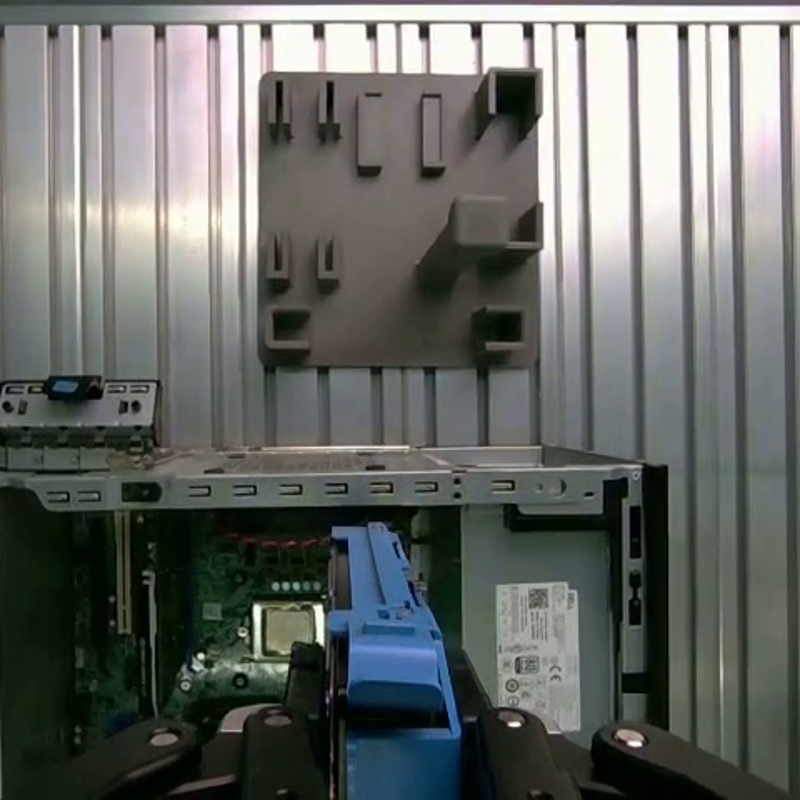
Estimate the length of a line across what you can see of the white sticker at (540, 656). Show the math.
Physical span ≈ 4.2 cm
Edge pixels: (497, 658), (579, 656)
Span in pixels = √((579 - 497)² + (658 - 656)²) = 82 px
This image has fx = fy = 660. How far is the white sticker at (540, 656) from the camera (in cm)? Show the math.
Distance from the camera = focal length × physical span / span in pixels = 660 × 4.2 / 82 = 33.8 cm
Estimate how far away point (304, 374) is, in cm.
49.0
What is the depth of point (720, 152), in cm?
50.2
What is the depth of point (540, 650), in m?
0.337
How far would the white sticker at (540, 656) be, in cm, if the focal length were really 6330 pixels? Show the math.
Distance from the camera = focal length × physical span / span in pixels = 6330 × 4.2 / 82 = 324.2 cm
